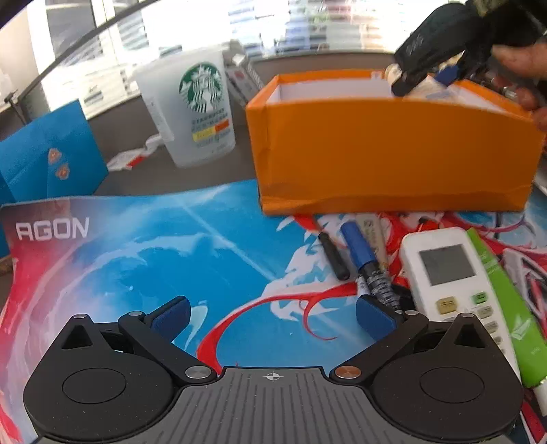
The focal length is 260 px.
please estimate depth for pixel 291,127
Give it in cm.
I'd estimate 17 cm.
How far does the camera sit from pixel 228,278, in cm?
About 19 cm.
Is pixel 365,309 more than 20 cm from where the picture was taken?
Nope.
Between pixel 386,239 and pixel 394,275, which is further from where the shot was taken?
Pixel 386,239 is further away.
